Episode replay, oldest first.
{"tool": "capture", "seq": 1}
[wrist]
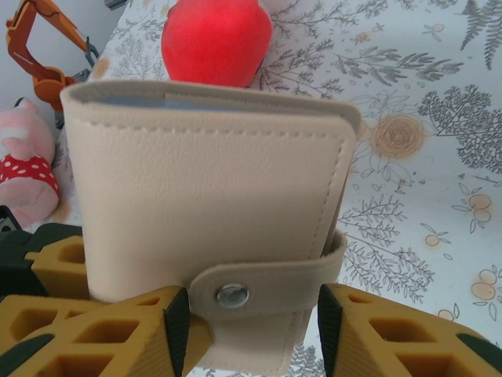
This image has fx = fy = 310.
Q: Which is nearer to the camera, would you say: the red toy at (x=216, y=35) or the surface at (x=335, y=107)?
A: the surface at (x=335, y=107)
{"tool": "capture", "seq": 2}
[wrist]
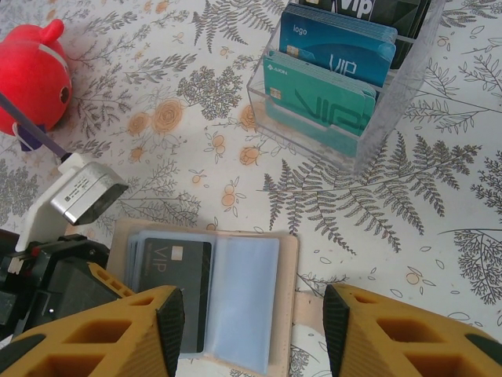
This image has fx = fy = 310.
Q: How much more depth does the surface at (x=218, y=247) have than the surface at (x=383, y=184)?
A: approximately 1.7 inches
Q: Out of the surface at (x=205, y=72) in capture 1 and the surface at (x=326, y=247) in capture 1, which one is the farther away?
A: the surface at (x=205, y=72) in capture 1
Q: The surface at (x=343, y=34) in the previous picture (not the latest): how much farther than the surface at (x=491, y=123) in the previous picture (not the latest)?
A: approximately 3.1 inches
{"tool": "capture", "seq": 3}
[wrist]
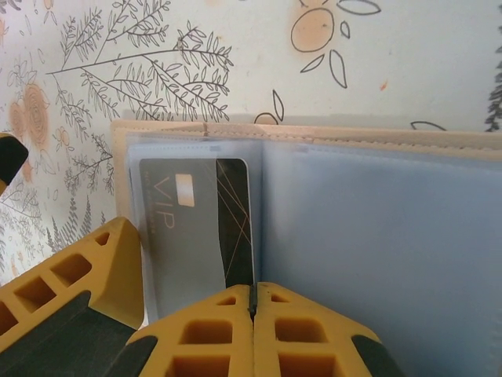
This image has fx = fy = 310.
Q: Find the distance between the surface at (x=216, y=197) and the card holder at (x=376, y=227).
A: approximately 1.9 inches
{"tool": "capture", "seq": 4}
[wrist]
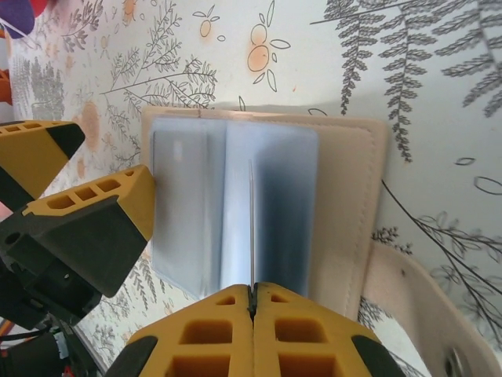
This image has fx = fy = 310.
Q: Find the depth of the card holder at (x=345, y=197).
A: approximately 4.5 inches
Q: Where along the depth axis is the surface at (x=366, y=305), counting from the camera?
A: approximately 4.5 inches
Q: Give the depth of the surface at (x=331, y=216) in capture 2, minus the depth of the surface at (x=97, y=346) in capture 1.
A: 7.0 inches
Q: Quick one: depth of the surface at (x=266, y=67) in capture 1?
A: approximately 13.5 inches
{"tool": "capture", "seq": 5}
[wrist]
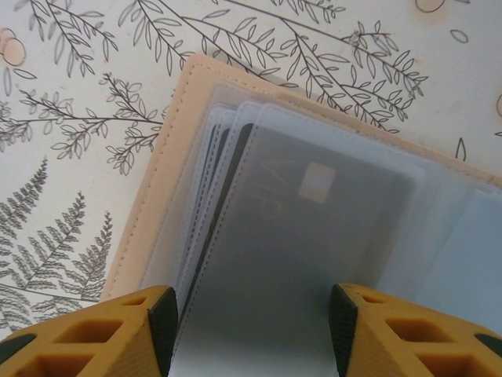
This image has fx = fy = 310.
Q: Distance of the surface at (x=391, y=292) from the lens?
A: approximately 3.9 inches
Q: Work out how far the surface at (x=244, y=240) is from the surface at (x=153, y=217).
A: approximately 1.4 inches
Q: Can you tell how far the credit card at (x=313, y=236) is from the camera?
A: approximately 3.7 inches
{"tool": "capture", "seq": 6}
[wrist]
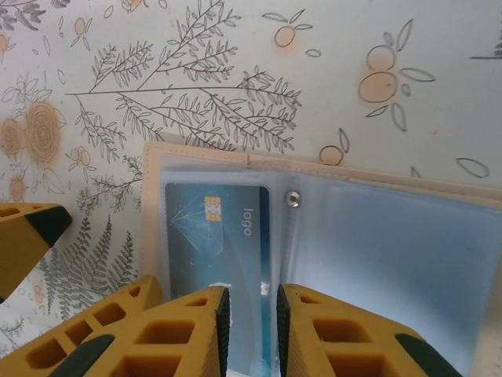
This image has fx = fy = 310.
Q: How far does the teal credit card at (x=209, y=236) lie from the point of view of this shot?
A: approximately 5.5 inches
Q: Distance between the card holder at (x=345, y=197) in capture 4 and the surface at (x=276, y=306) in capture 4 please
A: approximately 2.2 inches
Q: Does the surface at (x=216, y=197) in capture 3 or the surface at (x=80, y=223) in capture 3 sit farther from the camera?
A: the surface at (x=80, y=223) in capture 3
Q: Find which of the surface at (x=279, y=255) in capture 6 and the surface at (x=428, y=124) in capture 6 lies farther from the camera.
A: the surface at (x=279, y=255) in capture 6
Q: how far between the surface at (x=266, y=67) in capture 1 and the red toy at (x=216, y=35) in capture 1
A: approximately 3.7 inches
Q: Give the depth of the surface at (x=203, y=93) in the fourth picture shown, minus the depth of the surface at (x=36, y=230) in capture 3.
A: -3.6 inches
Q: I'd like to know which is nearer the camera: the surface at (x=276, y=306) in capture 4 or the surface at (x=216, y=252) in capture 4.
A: the surface at (x=276, y=306) in capture 4
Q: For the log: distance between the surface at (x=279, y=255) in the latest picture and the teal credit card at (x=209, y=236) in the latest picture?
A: approximately 1.3 inches
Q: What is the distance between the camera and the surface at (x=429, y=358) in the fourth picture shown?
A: approximately 3.7 inches
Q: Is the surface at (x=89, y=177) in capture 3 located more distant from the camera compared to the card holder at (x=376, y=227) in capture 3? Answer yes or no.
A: yes
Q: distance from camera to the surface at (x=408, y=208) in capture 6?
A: approximately 4.3 inches
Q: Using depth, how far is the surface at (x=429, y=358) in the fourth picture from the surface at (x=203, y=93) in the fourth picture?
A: approximately 5.9 inches
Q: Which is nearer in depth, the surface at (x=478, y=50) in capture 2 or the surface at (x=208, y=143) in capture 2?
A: the surface at (x=478, y=50) in capture 2
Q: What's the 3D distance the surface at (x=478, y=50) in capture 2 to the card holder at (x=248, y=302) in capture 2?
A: approximately 10.1 inches
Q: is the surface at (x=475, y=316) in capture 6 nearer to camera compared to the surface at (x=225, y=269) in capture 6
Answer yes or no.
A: yes
